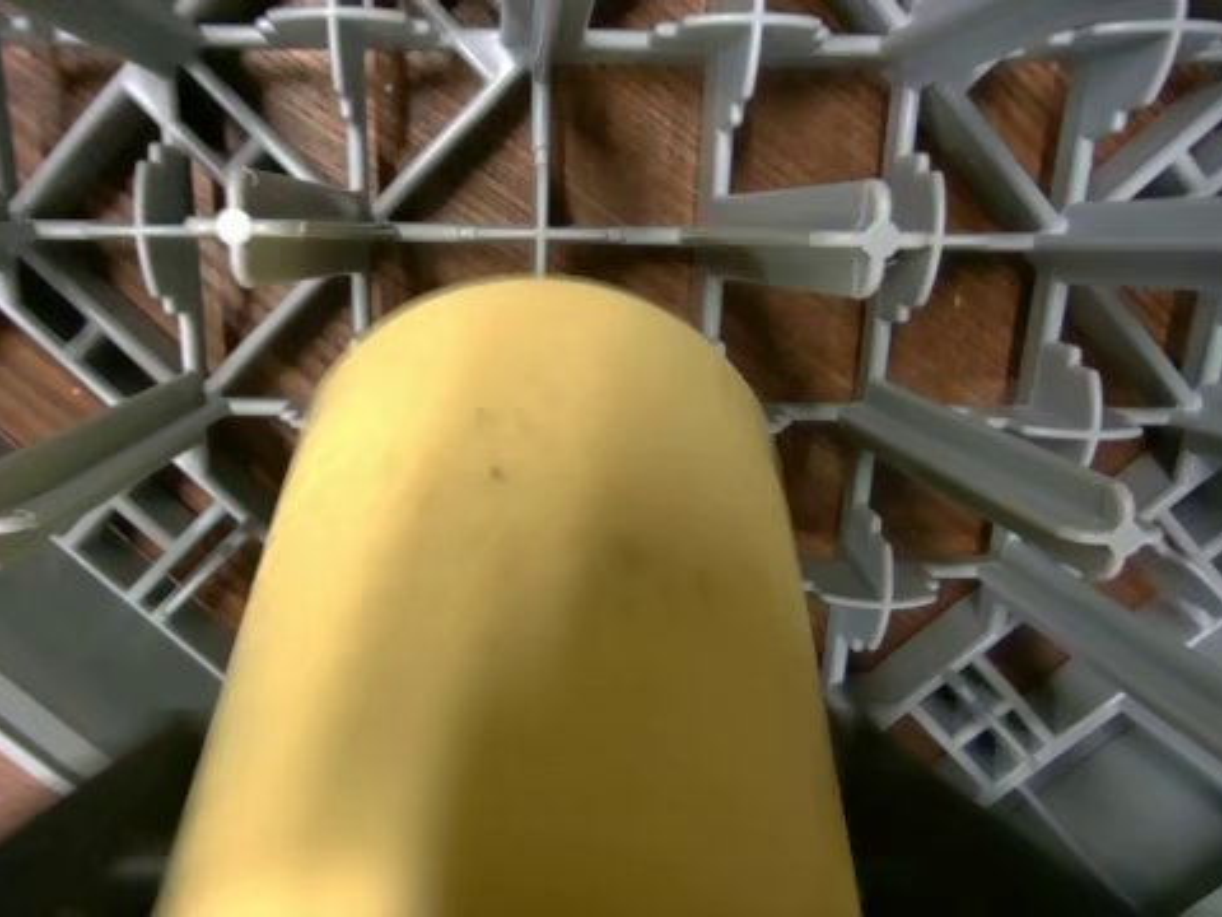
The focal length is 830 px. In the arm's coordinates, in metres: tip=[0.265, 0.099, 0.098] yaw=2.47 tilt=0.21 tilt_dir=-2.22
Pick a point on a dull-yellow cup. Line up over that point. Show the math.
Dull-yellow cup: pixel (525, 615)
Going straight down, the gripper lands at: (524, 497)
Error right in the image ≈ 0.001 m
Error up in the image ≈ 0.025 m (as if seen from straight overhead; perspective puts the point's pixel below the landing spot)
Image right, in the arm's axes = (cos(yaw), sin(yaw)) = (cos(2.47), sin(2.47)) = (-0.783, 0.622)
Image up, in the arm's axes = (-sin(yaw), cos(yaw)) = (-0.622, -0.783)
Move = error right * image right + error up * image up = 0.001 * (-0.783, 0.622) + 0.025 * (-0.622, -0.783) = (-0.016, -0.019) m
New position = tip + move = (0.265, 0.099) + (-0.016, -0.019) = (0.249, 0.080) m
Distance to move = sqrt((-0.016)^2 + (-0.019)^2) = 0.025 m
Already lined up (within 0.02 m)? 0.025 >= 0.02, so no
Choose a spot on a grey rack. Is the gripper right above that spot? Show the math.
Grey rack: pixel (935, 230)
Going straight down, the gripper lands at: (524, 497)
Error right in the image ≈ 0.075 m
Error up in the image ≈ 0.061 m
Image right, in the arm's axes = (cos(yaw), sin(yaw)) = (cos(2.47), sin(2.47)) = (-0.783, 0.622)
Image up, in the arm's axes = (-sin(yaw), cos(yaw)) = (-0.622, -0.783)
Move = error right * image right + error up * image up = 0.075 * (-0.783, 0.622) + 0.061 * (-0.622, -0.783) = (-0.097, -0.001) m
New position = tip + move = (0.265, 0.099) + (-0.097, -0.001) = (0.168, 0.098) m
Distance to move = sqrt((-0.097)^2 + (-0.001)^2) = 0.097 m
Lined up (within 0.02 m)? 0.097 >= 0.02, so no
